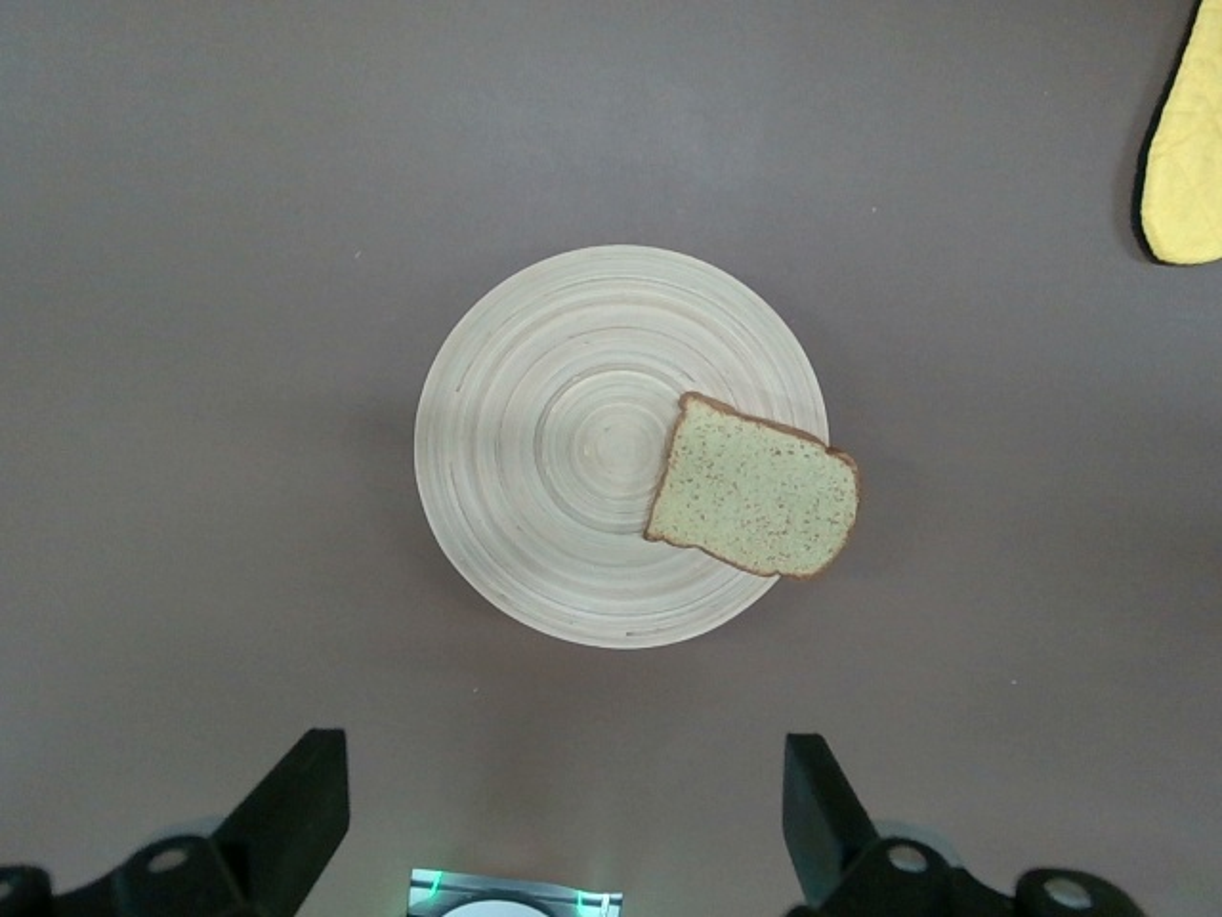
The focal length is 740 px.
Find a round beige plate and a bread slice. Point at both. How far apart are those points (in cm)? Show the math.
Round beige plate: at (558, 381), depth ≈ 54.9 cm
Bread slice: at (753, 491), depth ≈ 53.5 cm
Gap across the image ≈ 16.3 cm
Depth gap = 54.9 - 53.5 = 1.4 cm
Distance = sqrt(gap across the image^2 + depth gap^2) = sqrt(16.3^2 + 1.4^2) = 16.4 cm
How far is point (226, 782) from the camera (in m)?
0.647
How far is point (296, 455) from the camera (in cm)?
57.1
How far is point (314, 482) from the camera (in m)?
0.577
